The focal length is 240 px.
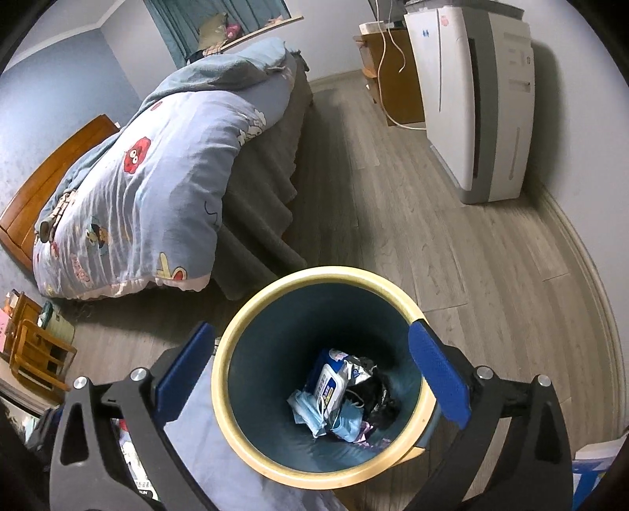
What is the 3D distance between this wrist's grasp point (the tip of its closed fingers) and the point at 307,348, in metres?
0.292

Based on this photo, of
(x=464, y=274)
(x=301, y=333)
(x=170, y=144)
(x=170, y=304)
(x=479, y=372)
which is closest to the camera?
(x=479, y=372)

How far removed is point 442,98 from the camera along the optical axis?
50.1 cm

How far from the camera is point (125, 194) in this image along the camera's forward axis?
327mm

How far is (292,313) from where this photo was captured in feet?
1.096

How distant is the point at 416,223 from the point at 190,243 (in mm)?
576

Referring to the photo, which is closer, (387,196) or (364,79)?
(387,196)

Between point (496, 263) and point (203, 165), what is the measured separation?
0.642m

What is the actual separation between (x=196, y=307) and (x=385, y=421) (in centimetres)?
63.4

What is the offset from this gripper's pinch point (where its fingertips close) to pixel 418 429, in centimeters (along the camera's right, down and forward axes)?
(9.3, 11.4, 2.7)

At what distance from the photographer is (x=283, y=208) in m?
0.566

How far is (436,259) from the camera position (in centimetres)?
54.4

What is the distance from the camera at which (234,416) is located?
0.229 metres

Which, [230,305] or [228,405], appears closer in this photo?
[228,405]

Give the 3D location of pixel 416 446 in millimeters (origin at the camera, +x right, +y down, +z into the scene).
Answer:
(94, 168, 150)

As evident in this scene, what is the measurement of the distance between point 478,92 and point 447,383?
59.8cm

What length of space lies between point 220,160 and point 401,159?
30.28 inches

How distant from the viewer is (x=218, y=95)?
0.354 metres

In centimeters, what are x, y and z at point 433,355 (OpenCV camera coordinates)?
(4.9, 3.9, 8.1)

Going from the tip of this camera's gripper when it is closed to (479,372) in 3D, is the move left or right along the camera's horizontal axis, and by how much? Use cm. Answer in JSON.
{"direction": "right", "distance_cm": 5.7}

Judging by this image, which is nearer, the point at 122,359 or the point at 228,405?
the point at 228,405

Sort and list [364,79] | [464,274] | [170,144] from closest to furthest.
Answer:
[170,144] < [464,274] < [364,79]

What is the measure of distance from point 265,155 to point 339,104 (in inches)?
52.44

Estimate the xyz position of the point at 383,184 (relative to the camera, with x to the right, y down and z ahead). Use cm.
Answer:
(24.8, -24.9, 77.5)

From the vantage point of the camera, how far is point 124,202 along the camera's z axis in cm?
34.2

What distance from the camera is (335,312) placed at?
340 mm

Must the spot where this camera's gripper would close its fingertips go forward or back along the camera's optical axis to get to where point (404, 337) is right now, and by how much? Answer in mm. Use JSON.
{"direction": "forward", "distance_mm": 136}
